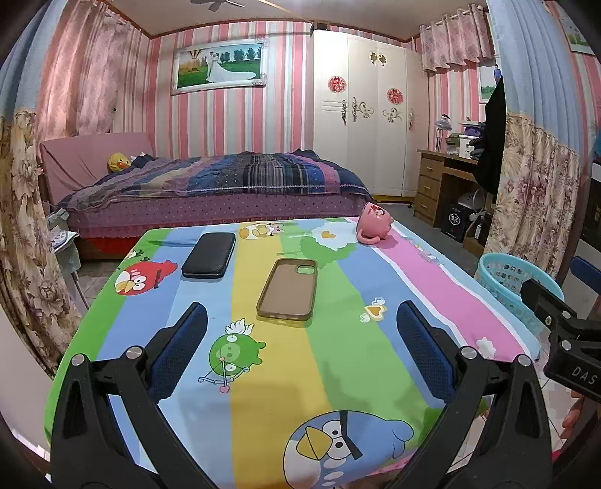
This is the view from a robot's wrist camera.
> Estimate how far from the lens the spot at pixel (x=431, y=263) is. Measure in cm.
42.2
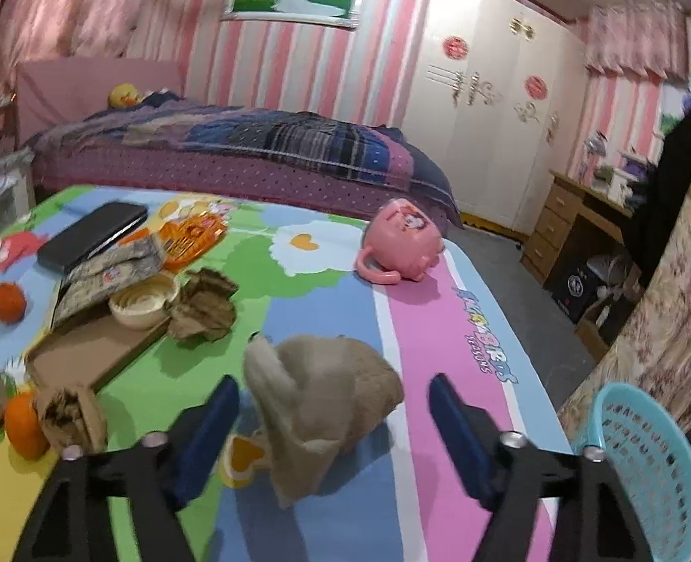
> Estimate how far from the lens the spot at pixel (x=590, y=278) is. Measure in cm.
140.9
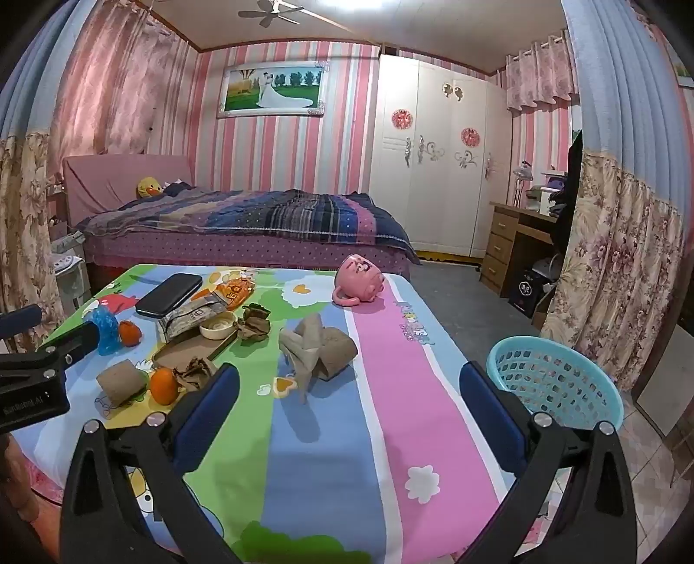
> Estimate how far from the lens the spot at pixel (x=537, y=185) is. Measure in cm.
181.4
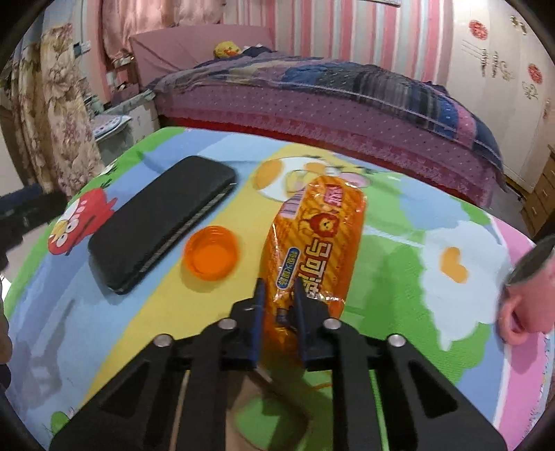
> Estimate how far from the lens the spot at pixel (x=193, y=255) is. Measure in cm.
14.4
